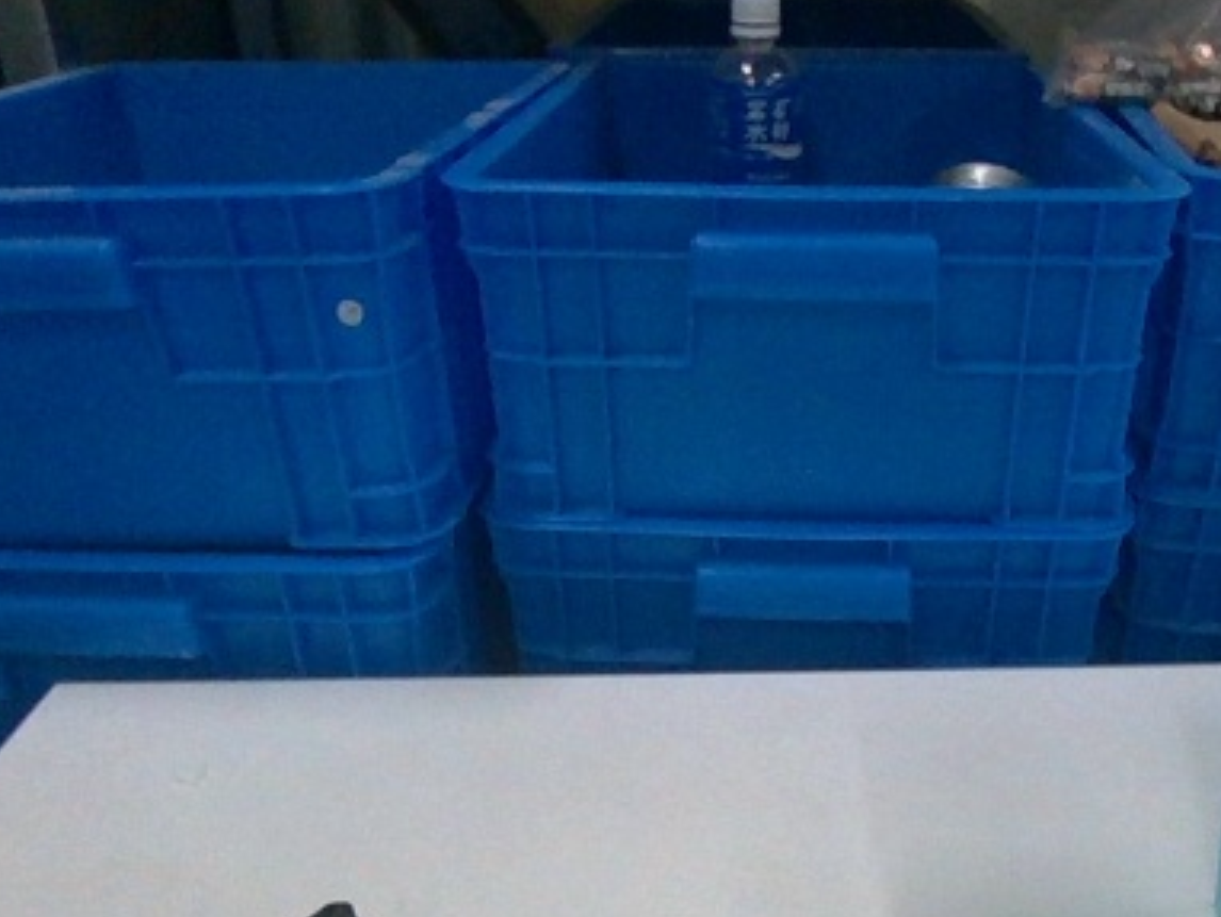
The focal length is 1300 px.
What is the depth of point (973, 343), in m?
0.572
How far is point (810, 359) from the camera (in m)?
0.575
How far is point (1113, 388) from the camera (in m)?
0.588
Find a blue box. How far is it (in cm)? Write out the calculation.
Location: (871, 343)
Opposite edges: (484, 289), (1149, 289)
Size in the image = 1149 - 484 = 665 px
Actual size ~ 28.9 cm
Distance from the camera = focal length * actual size / size in the image = 1300 * 28.9 / 665 = 56.5 cm
